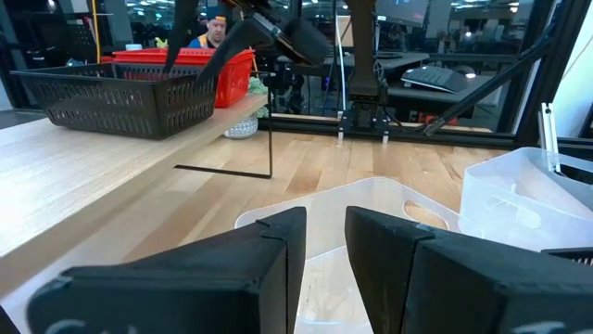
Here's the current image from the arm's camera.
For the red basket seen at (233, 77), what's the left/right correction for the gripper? 9.5 cm to the left
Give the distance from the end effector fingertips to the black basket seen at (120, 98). about 22.5 cm
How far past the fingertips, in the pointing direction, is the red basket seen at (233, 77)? about 30.5 cm
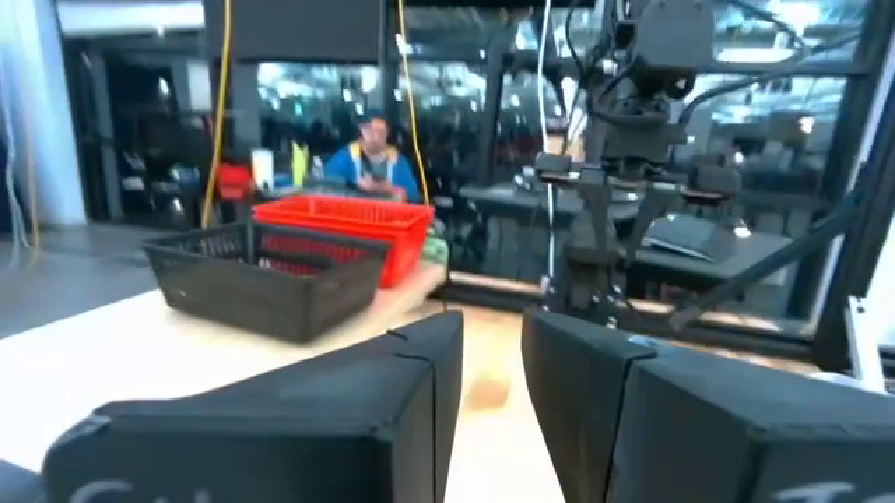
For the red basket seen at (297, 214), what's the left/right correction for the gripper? 15.8 cm to the left
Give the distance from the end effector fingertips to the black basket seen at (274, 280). about 21.1 cm
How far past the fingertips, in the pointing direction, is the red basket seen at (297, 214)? about 32.1 cm
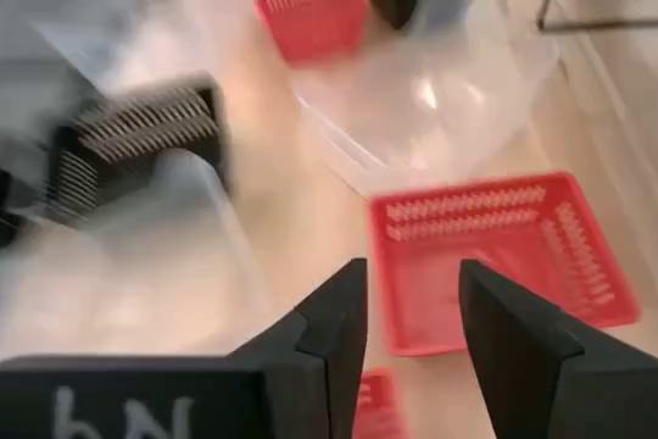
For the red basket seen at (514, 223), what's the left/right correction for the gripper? 11.2 cm to the right
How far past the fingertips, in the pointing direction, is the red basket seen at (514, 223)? about 21.6 cm
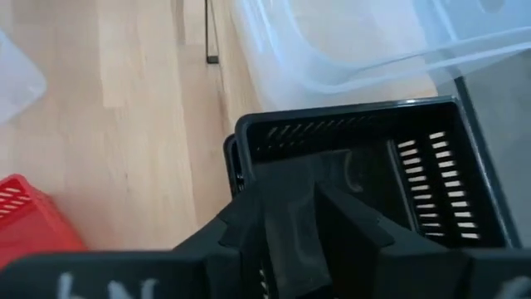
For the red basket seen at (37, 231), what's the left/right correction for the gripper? 25.7 cm to the left
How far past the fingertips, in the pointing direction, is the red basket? about 14.4 cm
